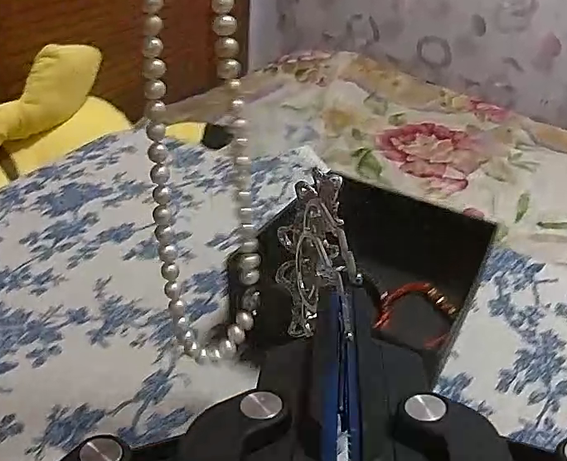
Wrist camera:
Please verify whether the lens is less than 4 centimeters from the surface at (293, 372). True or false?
false

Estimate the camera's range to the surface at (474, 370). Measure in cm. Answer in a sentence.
I'd say 29.2 centimeters.

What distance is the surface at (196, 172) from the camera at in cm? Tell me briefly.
Roughly 47.6 centimeters.

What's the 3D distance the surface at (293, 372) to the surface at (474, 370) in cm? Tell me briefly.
23.4 centimeters or so.

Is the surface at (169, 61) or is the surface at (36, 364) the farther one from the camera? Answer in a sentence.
The surface at (169, 61) is farther.

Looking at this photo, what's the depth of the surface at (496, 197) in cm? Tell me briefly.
Roughly 98.5 centimeters from the viewpoint.

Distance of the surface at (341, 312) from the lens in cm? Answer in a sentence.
I'd estimate 11.4 centimeters.

